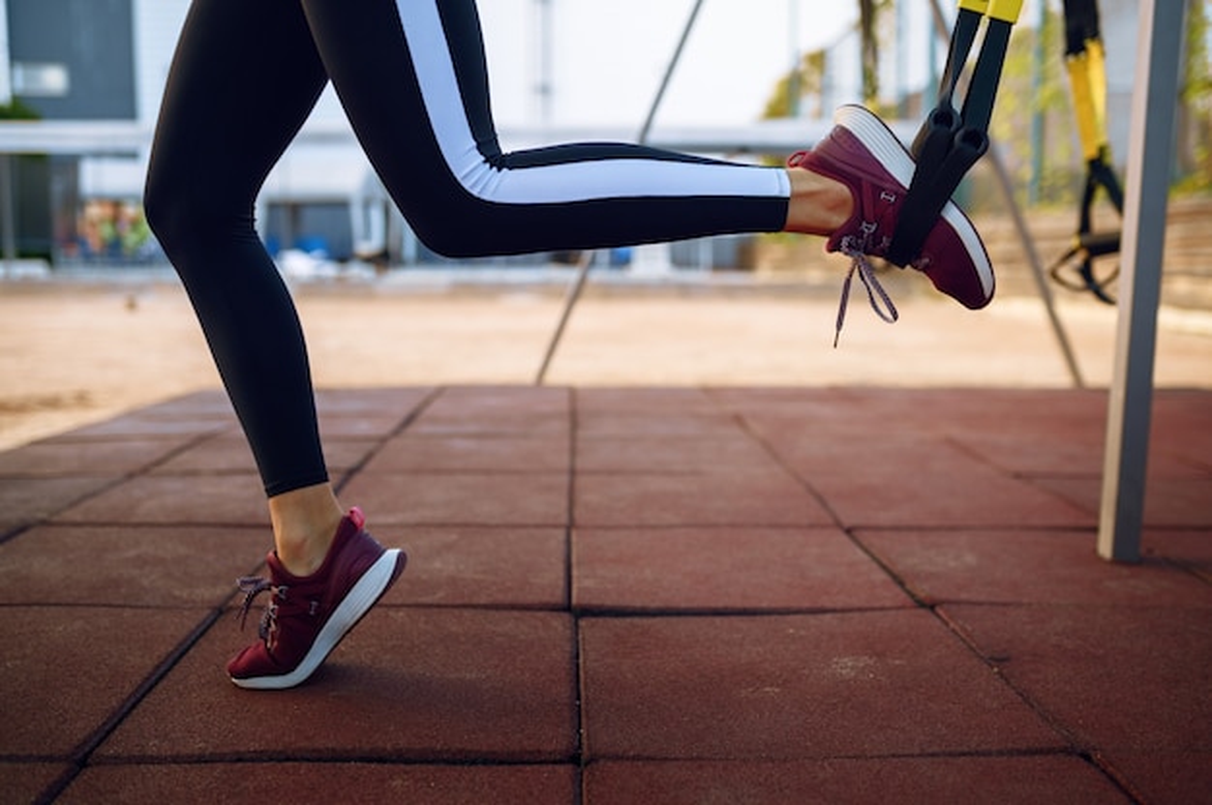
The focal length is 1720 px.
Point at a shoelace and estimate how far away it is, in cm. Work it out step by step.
Pixel: (868, 283)
Opposite edges: (837, 347), (862, 225)
Size in pixels = sqrt((862 - 837)**2 + (347 - 225)**2) = 125 px
Real size ~ 13.1 cm
Distance from the camera = focal length * real size / size in pixels = 1720 * 13.1 / 125 = 180.3 cm
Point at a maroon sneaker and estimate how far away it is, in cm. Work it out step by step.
Pixel: (881, 209)
Opposite edges: (829, 132), (978, 308)
Size in pixels = sqrt((978 - 829)**2 + (308 - 132)**2) = 231 px
Real size ~ 24.1 cm
Distance from the camera = focal length * real size / size in pixels = 1720 * 24.1 / 231 = 179.4 cm
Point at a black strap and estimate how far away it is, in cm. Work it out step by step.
Pixel: (951, 132)
Opposite edges: (903, 264), (994, 18)
Size in pixels = sqrt((994 - 903)**2 + (264 - 18)**2) = 262 px
Real size ~ 27.2 cm
Distance from the camera = focal length * real size / size in pixels = 1720 * 27.2 / 262 = 178.6 cm
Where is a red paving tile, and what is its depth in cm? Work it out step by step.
Pixel: (376, 697)
Opposite edges: (97, 751), (574, 678)
Size in pixels = sqrt((574 - 97)**2 + (751 - 678)**2) = 483 px
Real size ~ 51.1 cm
Distance from the camera = focal length * real size / size in pixels = 1720 * 51.1 / 483 = 182.0 cm
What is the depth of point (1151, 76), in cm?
225.5
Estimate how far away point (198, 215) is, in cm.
179.8
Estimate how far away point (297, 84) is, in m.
1.825
